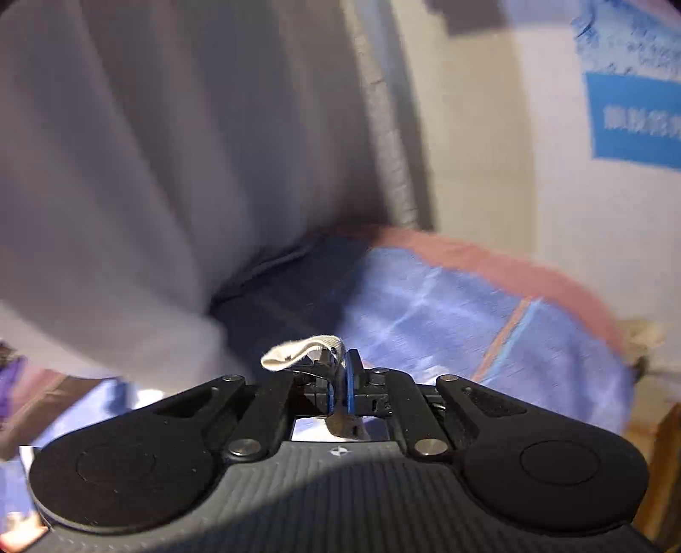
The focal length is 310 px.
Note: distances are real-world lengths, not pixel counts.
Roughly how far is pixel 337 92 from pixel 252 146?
0.653ft

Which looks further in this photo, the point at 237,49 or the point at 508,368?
the point at 237,49

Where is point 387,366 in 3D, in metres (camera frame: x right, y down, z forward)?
(0.061, 0.112, 0.387)

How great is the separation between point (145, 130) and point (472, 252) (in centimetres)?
51.8

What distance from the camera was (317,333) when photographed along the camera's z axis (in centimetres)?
48.3

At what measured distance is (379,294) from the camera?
1.638 feet

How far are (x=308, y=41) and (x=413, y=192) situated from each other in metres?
0.391

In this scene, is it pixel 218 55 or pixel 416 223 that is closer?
pixel 218 55

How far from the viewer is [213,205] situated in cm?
49.0

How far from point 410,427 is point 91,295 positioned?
27.8cm

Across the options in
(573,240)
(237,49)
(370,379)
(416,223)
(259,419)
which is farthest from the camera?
(416,223)

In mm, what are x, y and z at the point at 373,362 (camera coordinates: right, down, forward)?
(45, 108, 399)

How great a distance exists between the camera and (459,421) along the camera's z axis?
0.067 metres

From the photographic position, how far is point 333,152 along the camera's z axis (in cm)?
62.0

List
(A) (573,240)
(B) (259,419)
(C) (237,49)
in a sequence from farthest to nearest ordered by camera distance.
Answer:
1. (A) (573,240)
2. (C) (237,49)
3. (B) (259,419)

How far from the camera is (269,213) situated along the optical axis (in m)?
0.598

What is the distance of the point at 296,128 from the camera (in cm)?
54.0

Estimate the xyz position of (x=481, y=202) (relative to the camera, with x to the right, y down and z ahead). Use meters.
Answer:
(0.314, -0.168, 0.641)

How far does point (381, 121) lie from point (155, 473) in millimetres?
641

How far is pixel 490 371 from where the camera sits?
0.317 m

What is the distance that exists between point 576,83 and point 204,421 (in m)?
0.670

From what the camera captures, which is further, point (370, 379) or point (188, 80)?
point (188, 80)

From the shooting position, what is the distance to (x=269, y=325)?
0.533 meters
